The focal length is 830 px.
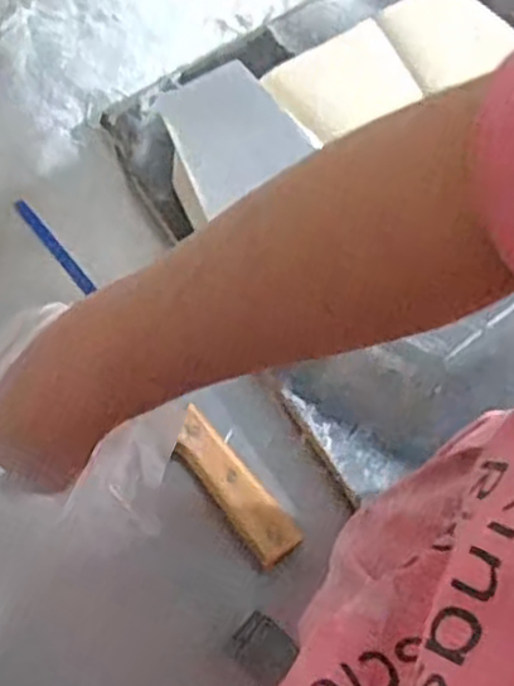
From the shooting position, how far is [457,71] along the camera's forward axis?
609mm

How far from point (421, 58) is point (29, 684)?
1.586 feet

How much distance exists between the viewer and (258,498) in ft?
1.741

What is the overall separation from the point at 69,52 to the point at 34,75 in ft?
0.114

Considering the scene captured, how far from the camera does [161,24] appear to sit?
0.730 m

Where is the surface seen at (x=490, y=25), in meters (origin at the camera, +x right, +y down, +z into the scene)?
(0.154, -0.208, 0.628)

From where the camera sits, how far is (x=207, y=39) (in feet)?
2.398

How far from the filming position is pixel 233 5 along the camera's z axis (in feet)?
2.451

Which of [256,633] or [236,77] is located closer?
[256,633]

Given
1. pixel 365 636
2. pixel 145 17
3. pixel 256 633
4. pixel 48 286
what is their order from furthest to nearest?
pixel 145 17 → pixel 48 286 → pixel 256 633 → pixel 365 636

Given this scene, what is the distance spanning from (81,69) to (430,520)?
0.503m

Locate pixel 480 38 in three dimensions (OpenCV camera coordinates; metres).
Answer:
(0.146, -0.198, 0.619)

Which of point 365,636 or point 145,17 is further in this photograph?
point 145,17

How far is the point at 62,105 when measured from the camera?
2.253 ft

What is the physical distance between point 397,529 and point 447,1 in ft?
1.382

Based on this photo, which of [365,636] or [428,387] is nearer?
[365,636]

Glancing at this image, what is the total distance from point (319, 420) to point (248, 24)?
1.168 ft

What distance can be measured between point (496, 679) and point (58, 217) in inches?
20.08

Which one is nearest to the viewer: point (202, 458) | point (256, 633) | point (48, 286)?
point (256, 633)

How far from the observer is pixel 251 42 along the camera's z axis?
0.717 meters

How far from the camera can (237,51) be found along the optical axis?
717 millimetres

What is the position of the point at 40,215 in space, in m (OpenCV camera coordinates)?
(-0.164, -0.094, 0.639)

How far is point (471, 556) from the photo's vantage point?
0.230m
